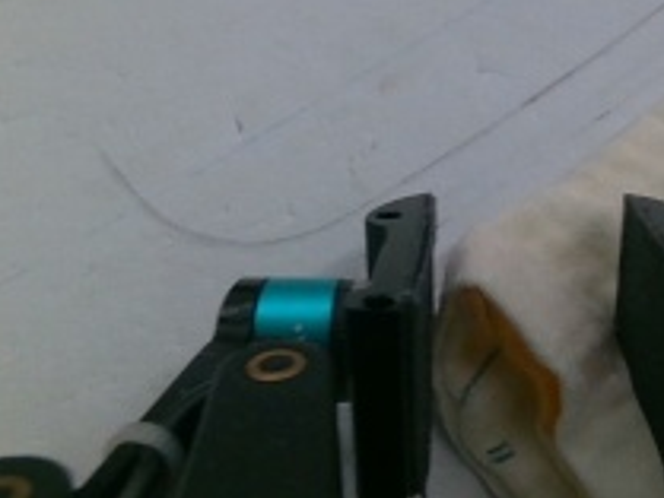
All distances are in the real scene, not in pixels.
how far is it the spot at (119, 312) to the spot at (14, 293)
1.8 centimetres

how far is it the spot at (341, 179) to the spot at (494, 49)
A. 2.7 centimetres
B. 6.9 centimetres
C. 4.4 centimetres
C.

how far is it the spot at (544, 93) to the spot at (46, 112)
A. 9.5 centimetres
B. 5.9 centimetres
A.

